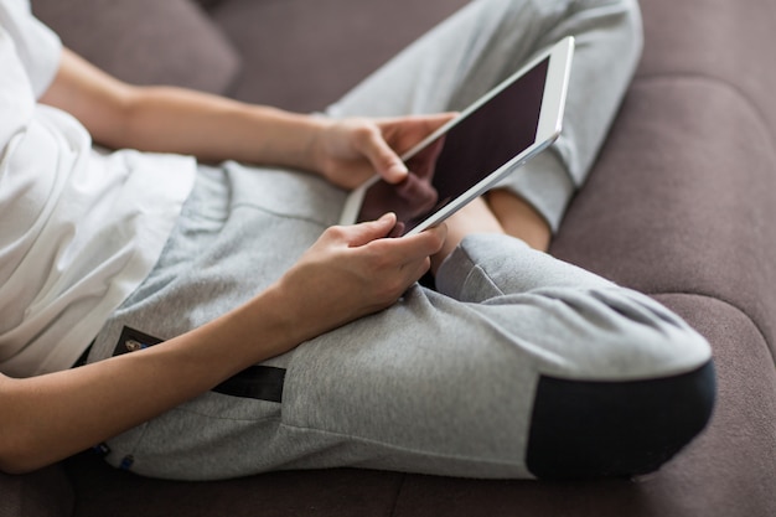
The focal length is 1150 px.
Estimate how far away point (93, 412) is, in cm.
74.7
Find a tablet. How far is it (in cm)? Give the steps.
Location: (471, 149)
Opposite edges: (342, 223), (573, 52)
Size in the image = √((573 - 342)² + (223 - 52)²) = 287 px
Physical size ≈ 20.0 cm
Depth = focal length · physical size / size in the image = 1150 · 20.0 / 287 = 80.1 cm
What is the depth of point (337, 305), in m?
0.742
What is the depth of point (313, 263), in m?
0.740
